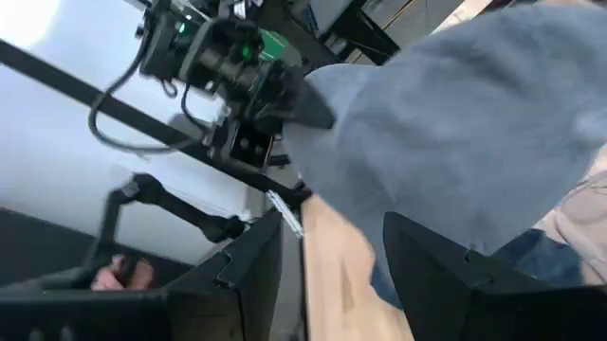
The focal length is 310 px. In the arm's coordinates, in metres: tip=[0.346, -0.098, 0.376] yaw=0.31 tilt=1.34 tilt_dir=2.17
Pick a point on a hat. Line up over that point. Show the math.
Hat: at (474, 123)
Where the gripper would land: below the image
Error right in the image ≈ 0.046 m
Error up in the image ≈ 0.081 m
Image right, in the arm's axes = (cos(yaw), sin(yaw)) = (cos(0.31), sin(0.31)) = (0.952, 0.305)
Image up, in the arm's axes = (-sin(yaw), cos(yaw)) = (-0.305, 0.952)
Move = error right * image right + error up * image up = 0.046 * (0.952, 0.305) + 0.081 * (-0.305, 0.952) = (0.019, 0.091) m
New position = tip + move = (0.346, -0.098) + (0.019, 0.091) = (0.365, -0.007) m
Distance to move = sqrt(0.019^2 + 0.091^2) = 0.093 m
Already lined up (within 0.02 m)? 0.093 >= 0.02, so no
